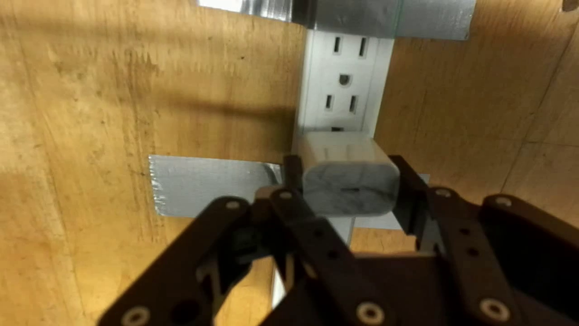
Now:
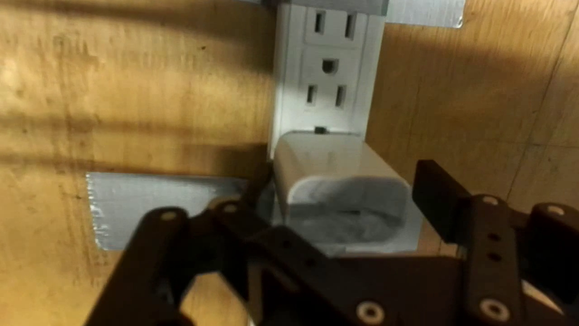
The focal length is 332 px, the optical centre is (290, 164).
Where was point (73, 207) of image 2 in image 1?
[138, 181]
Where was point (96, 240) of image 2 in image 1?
[155, 207]
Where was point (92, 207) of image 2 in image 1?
[153, 182]
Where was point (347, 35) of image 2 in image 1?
[361, 55]
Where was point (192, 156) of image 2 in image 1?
[231, 144]
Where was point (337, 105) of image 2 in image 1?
[351, 110]
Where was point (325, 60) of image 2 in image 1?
[341, 75]
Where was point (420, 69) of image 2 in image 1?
[427, 75]
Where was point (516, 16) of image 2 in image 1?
[520, 29]
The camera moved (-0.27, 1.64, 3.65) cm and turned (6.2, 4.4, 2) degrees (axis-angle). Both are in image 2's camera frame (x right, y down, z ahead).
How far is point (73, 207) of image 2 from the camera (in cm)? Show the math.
In image 1: (138, 181)
Lens distortion: small
With the camera's turn undone = (138, 181) rotated by (-6.2, -4.4, -2) degrees = (105, 225)
Shift in x = 105 - 73 = 32 px
Pixels from centre = 105 - 290 = -185 px
Depth = (focal length * move right - pixels from centre * move ahead) / shift = (332 * (-0.27) - (-185) * 3.65) / 32 = (-89.64 - (-675.25)) / 32 = 585.61 / 32 = 18.3 cm
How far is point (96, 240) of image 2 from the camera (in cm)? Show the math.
In image 1: (155, 207)
Lens distortion: small
With the camera's turn undone = (155, 207) rotated by (-6.2, -4.4, -2) degrees = (123, 252)
Shift in x = 123 - 96 = 27 px
Pixels from centre = 123 - 290 = -167 px
Depth = (focal length * move right - pixels from centre * move ahead) / shift = (332 * (-0.27) - (-167) * 3.65) / 27 = (-89.64 - (-609.55)) / 27 = 519.91 / 27 = 19.3 cm
